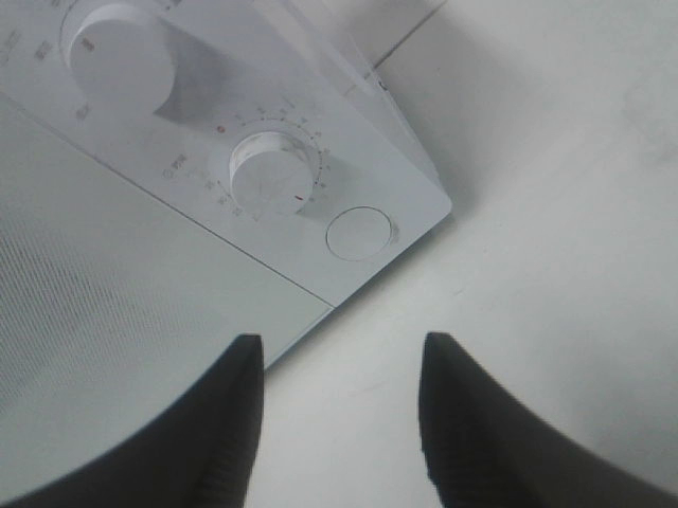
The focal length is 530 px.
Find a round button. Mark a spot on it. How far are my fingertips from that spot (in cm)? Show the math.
Where the fingertips would meet: at (340, 371), depth ≈ 12.0 cm
Round button: at (358, 233), depth ≈ 27.9 cm
Ahead = object depth - fingertip depth = 27.9 - 12.0 = 15.9 cm
Right of the fingertips ≈ 1.0 cm
Down from the fingertips ≈ -3.2 cm
Total distance = √(ahead² + right² + down²) = √(15.9² + 1.0² + (-3.2)²) = 16.2 cm
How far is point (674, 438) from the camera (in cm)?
17.0
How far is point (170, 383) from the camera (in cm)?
32.5
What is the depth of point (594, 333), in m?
0.208
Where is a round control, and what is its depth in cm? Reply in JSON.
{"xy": [121, 60], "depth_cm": 19.5}
